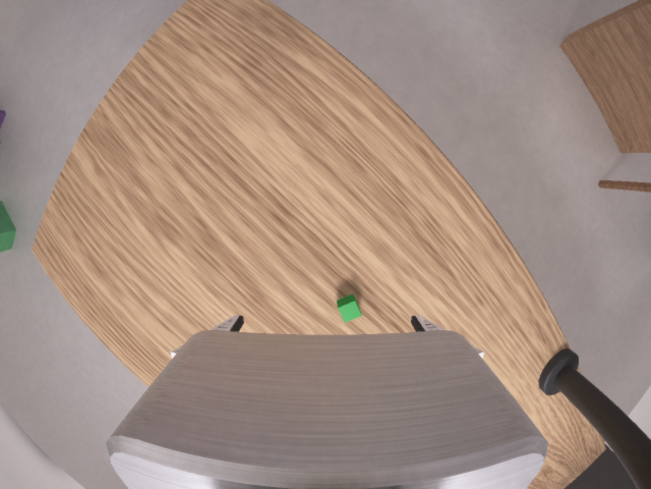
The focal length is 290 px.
Question: Straight-line distance, the point at (x=478, y=157) to the block at pixel (x=349, y=308)? Round it.
Answer: around 113 cm

Question: Straight-line distance, the point at (x=385, y=311) to the point at (x=394, y=13)? Round it.
Answer: around 131 cm

Question: Straight-line distance, the point at (x=104, y=269) to the point at (x=90, y=340)? Round it.
Answer: around 157 cm

Question: Straight-line distance, the point at (x=361, y=236) to the point at (x=292, y=130)? Round it.
Answer: around 13 cm

